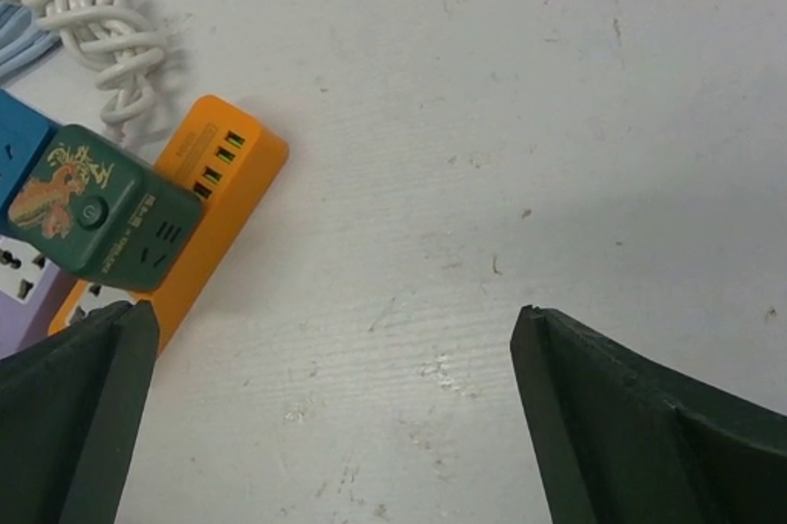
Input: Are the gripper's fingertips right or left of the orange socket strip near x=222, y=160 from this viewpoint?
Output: right
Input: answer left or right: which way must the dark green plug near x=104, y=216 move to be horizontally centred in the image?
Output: right
